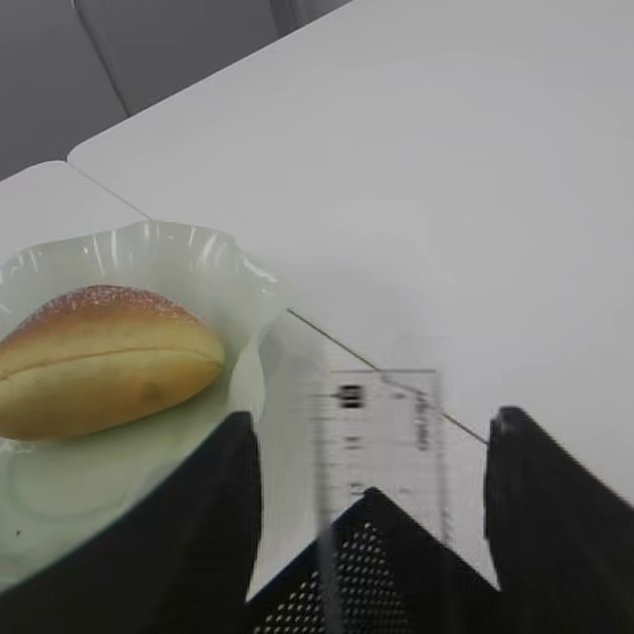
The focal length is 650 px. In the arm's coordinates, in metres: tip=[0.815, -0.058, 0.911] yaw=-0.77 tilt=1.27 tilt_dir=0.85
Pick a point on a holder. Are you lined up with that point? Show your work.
Holder: pixel (386, 581)
Going straight down, the gripper lands at: (396, 533)
Gap right in the image ≈ -0.006 m
Gap up in the image ≈ 0.000 m
Image right, in the arm's axes = (cos(yaw), sin(yaw)) = (cos(-0.77), sin(-0.77)) = (0.718, -0.696)
Image up, in the arm's axes = (-sin(yaw), cos(yaw)) = (0.696, 0.718)
Move = gap right × image right + gap up × image up = -0.006 × (0.718, -0.696) + 0.000 × (0.696, 0.718) = (-0.004, 0.004) m
Target = tip + move = (0.815, -0.058) + (-0.004, 0.004) = (0.811, -0.054) m
Distance to move = √((-0.004)² + 0.004²) = 0.006 m
Lined up (within 0.02 m)? 0.006 < 0.02, so yes
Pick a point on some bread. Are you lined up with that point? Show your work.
Bread: pixel (97, 358)
Going straight down, the gripper lands at: (396, 533)
Gap right in the image ≈ -0.140 m
Gap up in the image ≈ 0.132 m
Image right, in the arm's axes = (cos(yaw), sin(yaw)) = (cos(-0.77), sin(-0.77)) = (0.718, -0.696)
Image up, in the arm's axes = (-sin(yaw), cos(yaw)) = (0.696, 0.718)
Move = gap right × image right + gap up × image up = -0.140 × (0.718, -0.696) + 0.132 × (0.696, 0.718) = (-0.009, 0.192) m
Target = tip + move = (0.815, -0.058) + (-0.009, 0.192) = (0.806, 0.134) m
Distance to move = √((-0.009)² + 0.192²) = 0.192 m
Lined up (within 0.02 m)? 0.192 ≥ 0.02, so no
